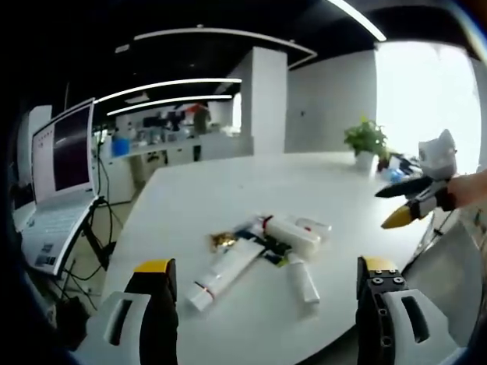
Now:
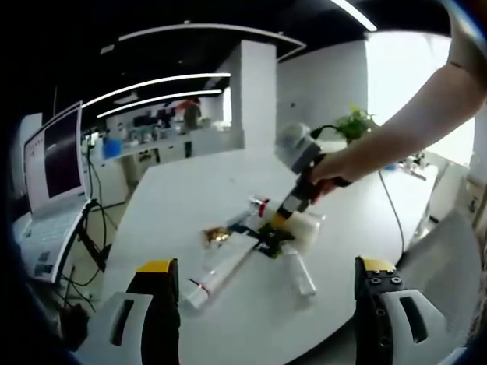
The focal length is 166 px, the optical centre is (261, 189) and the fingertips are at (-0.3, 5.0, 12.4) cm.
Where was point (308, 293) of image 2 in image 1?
[312, 300]
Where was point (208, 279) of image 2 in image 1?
[213, 282]
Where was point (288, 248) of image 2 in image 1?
[294, 257]
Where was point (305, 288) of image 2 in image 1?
[309, 296]
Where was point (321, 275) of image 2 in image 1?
[325, 283]
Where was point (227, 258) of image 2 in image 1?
[233, 263]
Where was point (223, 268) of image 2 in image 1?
[228, 272]
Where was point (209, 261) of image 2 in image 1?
[215, 265]
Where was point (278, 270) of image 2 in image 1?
[283, 277]
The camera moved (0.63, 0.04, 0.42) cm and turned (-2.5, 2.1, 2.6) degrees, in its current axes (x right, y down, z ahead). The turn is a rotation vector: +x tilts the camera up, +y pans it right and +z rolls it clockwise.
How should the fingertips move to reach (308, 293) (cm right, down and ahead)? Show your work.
Match in image 1: (312, 300)
Lens distortion: too large to triangulate
Estimated depth ≈ 19.6 cm
Right of the camera ≈ 6.7 cm
Down from the camera ≈ 14.8 cm
Offset = (right, down, depth) − fingertips = (6.7, 14.8, 19.6) − (-0.3, 5.0, 12.4) = (7.0, 9.8, 7.2) cm
Is that point where the fingertips would close? no
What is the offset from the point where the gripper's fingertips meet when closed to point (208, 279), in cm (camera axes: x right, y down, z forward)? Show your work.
Match in image 1: (213, 282)
Lens distortion: too large to triangulate
Estimated depth ≈ 21.9 cm
Right of the camera ≈ -8.2 cm
Down from the camera ≈ 13.8 cm
Offset = (right, down, depth) − fingertips = (-8.2, 13.8, 21.9) − (-0.3, 5.0, 12.4) = (-7.9, 8.8, 9.5) cm
Is that point where the fingertips would close? no
